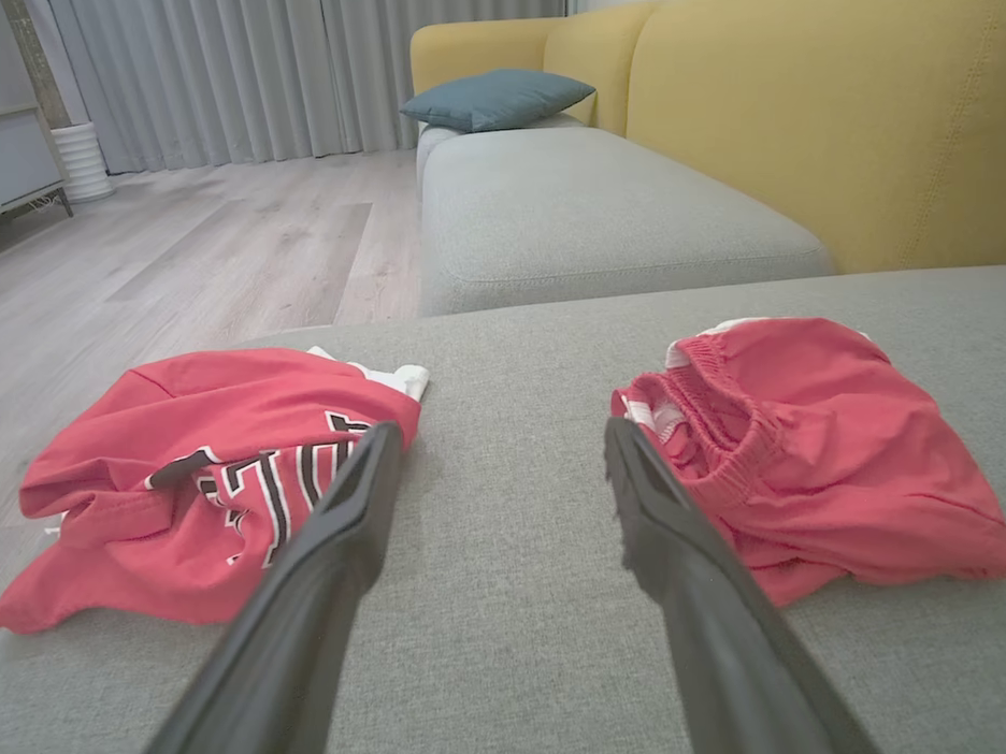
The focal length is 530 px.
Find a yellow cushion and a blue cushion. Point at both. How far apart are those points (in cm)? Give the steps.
Yellow cushion: at (922, 113), depth: about 59.8 cm
Blue cushion: at (497, 100), depth: about 158.3 cm
Difference across the image: about 75.1 cm
Depth difference = 158.3 - 59.8 = 98.5 cm
Total distance = sqrt(difference across the image^2 + depth difference^2) = sqrt(75.1^2 + 98.5^2) = 123.9 cm
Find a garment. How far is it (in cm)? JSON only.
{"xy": [191, 465], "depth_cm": 23.8}
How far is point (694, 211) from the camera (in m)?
0.75
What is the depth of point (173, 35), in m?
3.02
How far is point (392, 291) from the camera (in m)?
1.49
